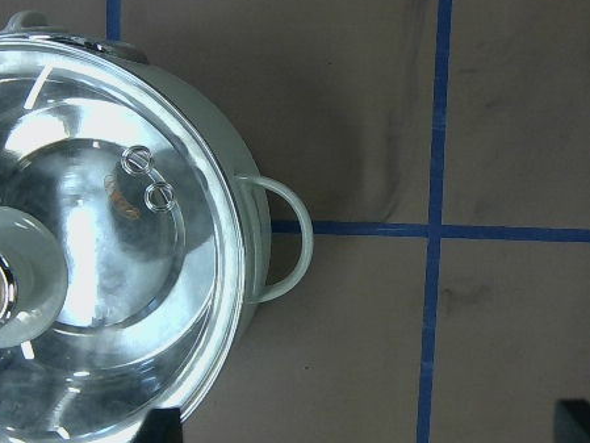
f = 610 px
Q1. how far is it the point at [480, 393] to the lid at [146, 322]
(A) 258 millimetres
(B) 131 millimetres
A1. A

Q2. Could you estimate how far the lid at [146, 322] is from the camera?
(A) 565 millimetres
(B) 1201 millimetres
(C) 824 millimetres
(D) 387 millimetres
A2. D

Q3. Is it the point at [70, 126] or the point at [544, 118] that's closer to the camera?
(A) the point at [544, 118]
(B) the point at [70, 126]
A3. B

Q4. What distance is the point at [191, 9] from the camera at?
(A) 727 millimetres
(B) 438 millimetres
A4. B

